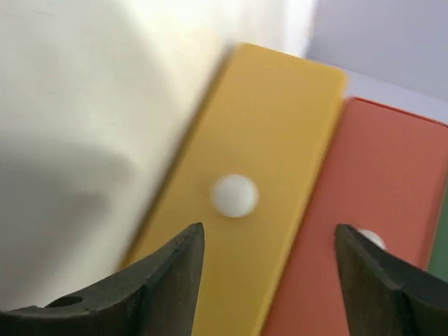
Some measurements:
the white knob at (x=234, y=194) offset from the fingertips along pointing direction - 2.8 centimetres
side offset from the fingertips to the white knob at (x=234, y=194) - left by 1.6 centimetres
